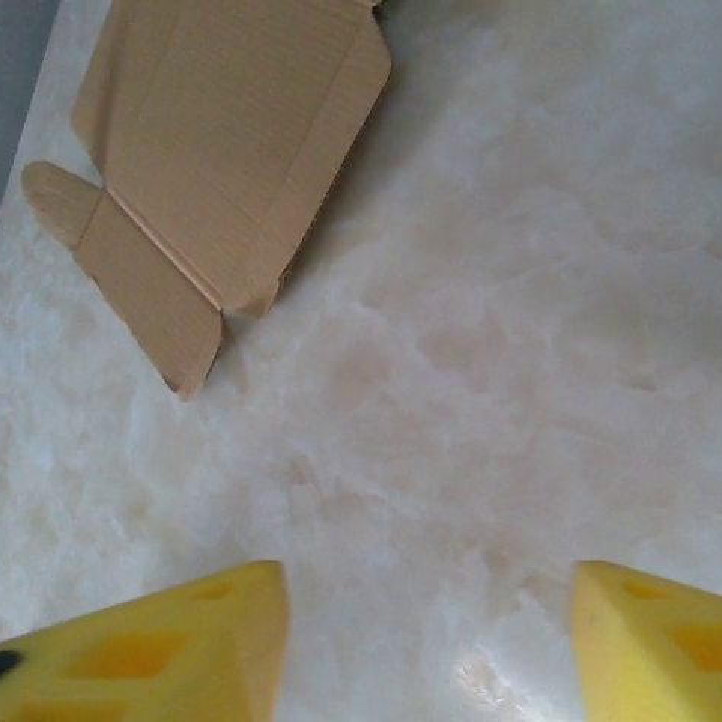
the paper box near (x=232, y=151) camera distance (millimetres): 294
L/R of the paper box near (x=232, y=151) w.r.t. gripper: left
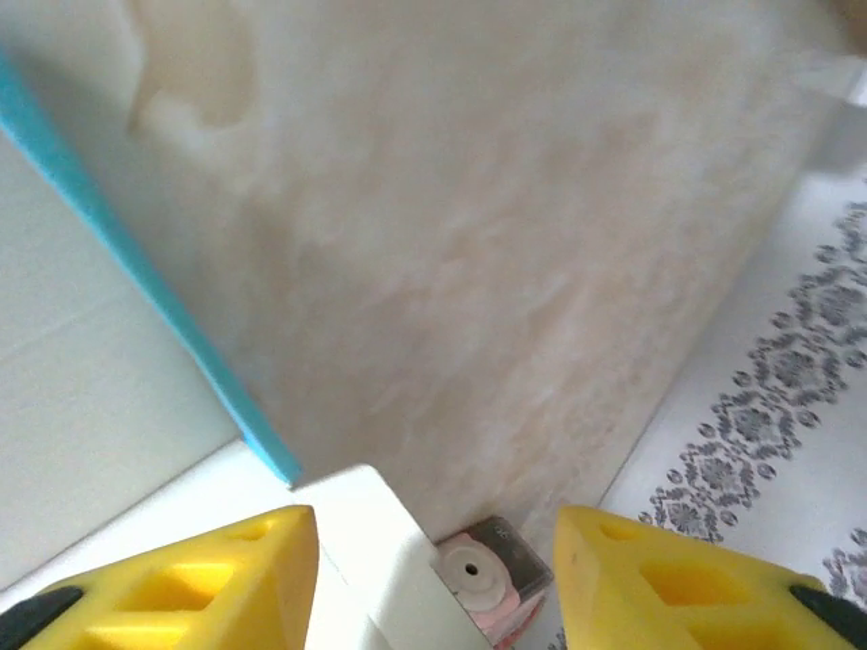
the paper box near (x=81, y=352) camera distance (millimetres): 130
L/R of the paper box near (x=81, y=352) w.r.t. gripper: left
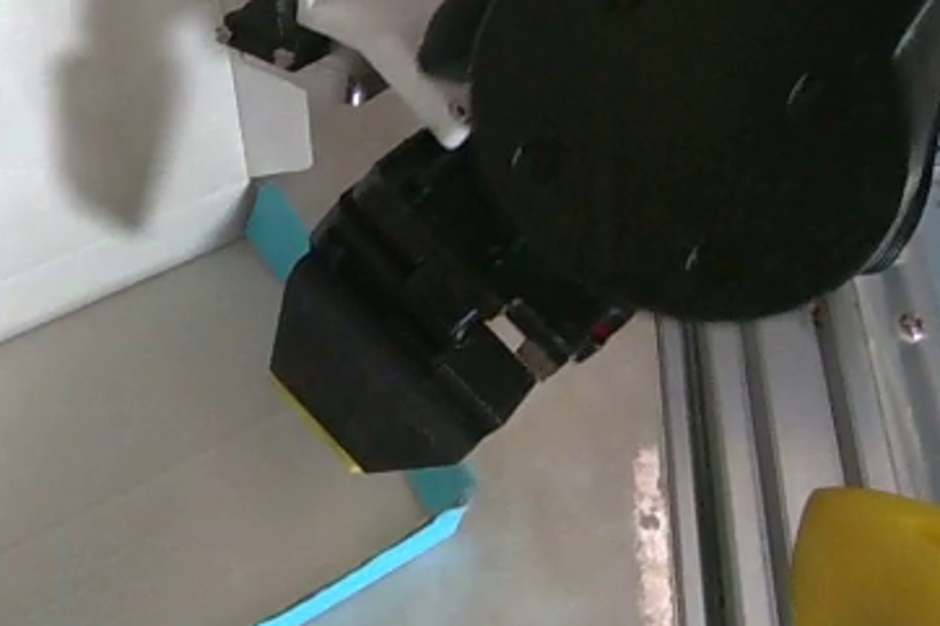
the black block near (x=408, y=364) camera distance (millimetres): 227
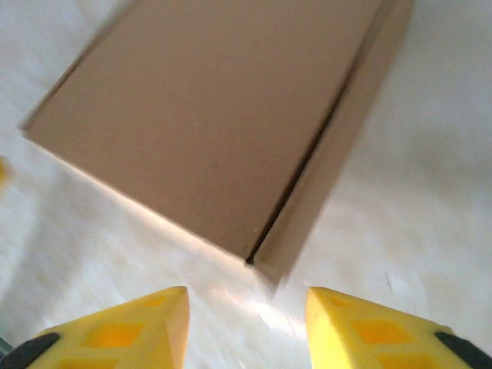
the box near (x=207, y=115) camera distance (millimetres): 120
